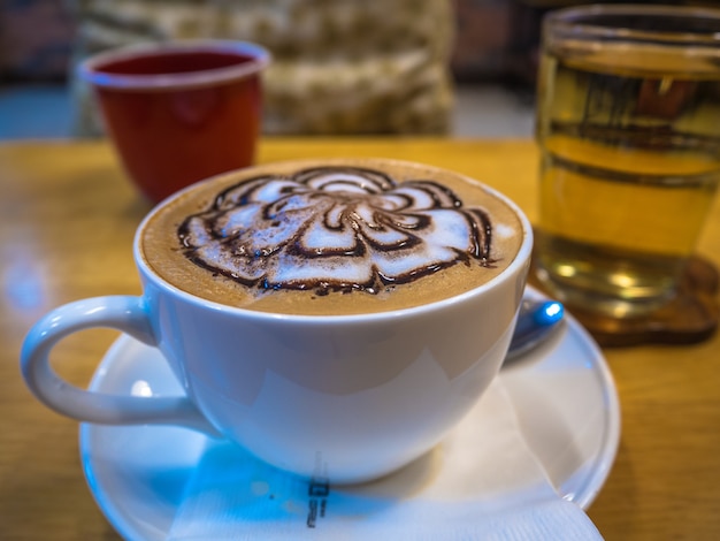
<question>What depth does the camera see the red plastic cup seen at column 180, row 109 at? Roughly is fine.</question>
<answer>approximately 39 cm</answer>
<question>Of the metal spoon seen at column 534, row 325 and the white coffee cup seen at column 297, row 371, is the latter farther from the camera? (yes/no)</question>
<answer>no</answer>
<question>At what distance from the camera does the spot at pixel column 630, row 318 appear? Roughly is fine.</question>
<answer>approximately 33 cm</answer>
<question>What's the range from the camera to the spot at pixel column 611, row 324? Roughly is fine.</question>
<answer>approximately 33 cm</answer>
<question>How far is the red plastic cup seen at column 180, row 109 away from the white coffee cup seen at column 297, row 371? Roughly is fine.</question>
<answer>approximately 21 cm</answer>
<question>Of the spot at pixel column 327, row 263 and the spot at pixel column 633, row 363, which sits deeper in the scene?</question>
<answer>the spot at pixel column 633, row 363</answer>
